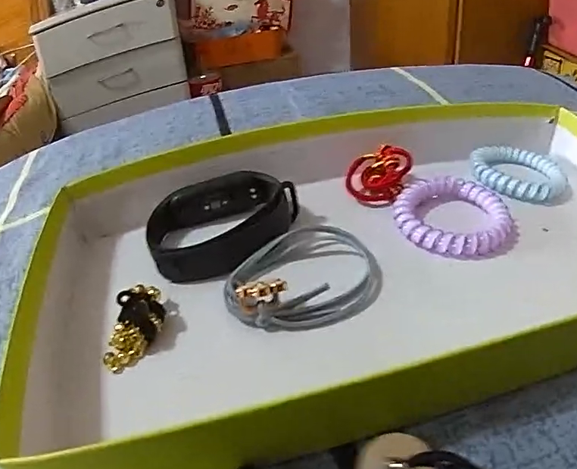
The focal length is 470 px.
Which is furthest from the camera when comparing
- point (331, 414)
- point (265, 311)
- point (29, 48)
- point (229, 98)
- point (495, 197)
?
point (29, 48)

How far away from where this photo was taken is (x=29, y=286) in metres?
0.153

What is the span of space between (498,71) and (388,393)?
385 mm

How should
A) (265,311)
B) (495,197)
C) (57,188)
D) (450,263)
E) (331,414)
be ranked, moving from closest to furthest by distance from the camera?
(331,414)
(265,311)
(450,263)
(495,197)
(57,188)

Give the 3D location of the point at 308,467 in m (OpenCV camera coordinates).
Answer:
(0.005, 0.063, 0.115)

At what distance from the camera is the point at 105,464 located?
0.315 ft

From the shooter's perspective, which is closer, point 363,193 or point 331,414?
point 331,414

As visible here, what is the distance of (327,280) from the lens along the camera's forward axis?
0.570ft

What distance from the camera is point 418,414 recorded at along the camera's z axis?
117 mm

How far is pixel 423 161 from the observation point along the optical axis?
0.787 ft

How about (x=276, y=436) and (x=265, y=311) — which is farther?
(x=265, y=311)

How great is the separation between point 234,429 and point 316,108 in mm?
257

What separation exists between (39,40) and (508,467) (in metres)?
1.356

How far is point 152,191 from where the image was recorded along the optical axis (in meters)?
0.217

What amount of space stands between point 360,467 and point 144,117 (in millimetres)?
322

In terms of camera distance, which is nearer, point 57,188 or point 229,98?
point 57,188

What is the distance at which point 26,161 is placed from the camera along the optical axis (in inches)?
13.42

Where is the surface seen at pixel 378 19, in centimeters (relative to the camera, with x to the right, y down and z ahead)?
(26.1, -71.5, 138.4)

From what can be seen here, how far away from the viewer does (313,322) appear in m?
0.155

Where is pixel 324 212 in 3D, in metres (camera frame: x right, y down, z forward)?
(0.016, -0.010, 0.211)

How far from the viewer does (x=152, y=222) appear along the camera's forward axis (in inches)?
7.85

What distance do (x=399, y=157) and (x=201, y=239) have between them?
10.2 centimetres

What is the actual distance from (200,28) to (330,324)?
1.529 meters
